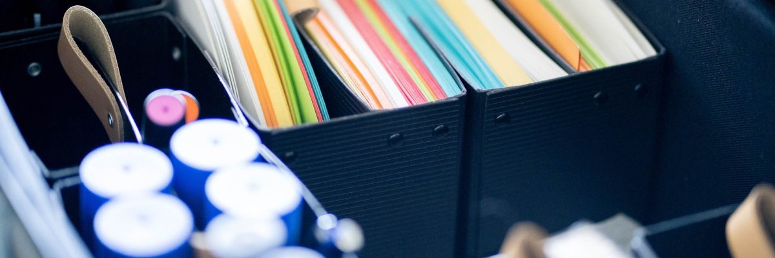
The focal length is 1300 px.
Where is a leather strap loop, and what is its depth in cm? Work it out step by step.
Location: (86, 72)
Opposite edges: (71, 7), (119, 140)
Apparent size = sqrt((119 - 71)**2 + (140 - 7)**2) = 141 px
Actual size ~ 8.0 cm
Distance from the camera = focal length * actual size / apparent size = 1300 * 8.0 / 141 = 73.8 cm
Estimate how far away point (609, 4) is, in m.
0.908
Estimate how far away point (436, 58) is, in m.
0.863
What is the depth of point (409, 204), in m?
0.850
